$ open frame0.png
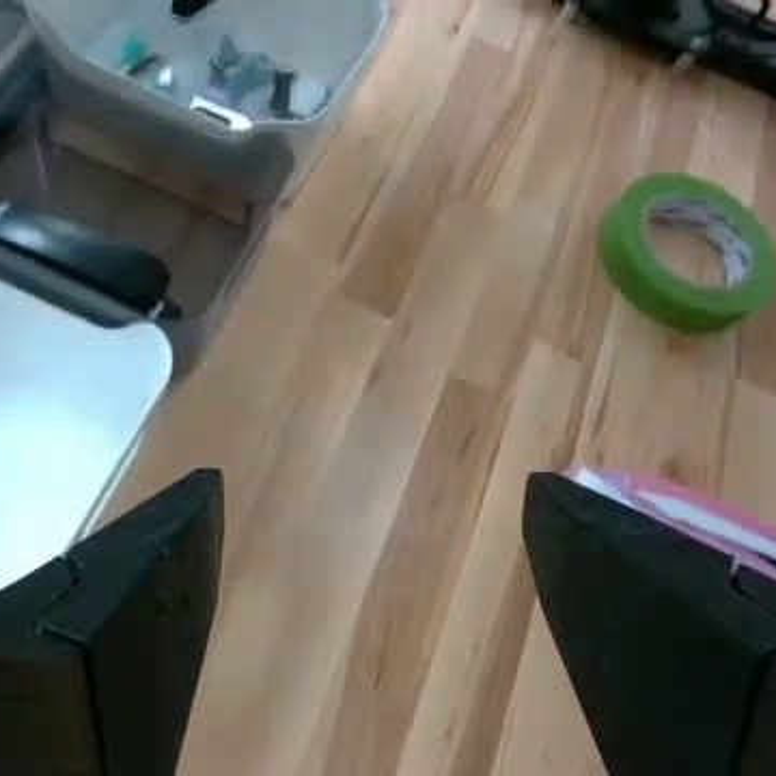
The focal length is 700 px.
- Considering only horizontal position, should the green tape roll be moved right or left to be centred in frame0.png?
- left
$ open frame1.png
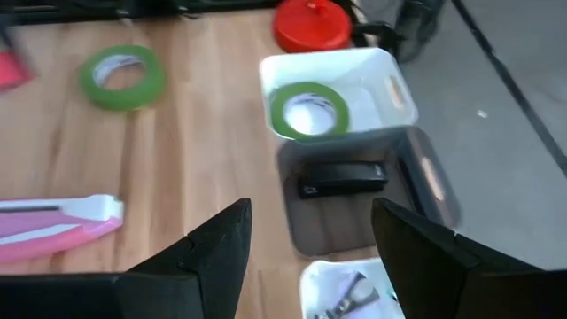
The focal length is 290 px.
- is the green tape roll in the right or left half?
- left
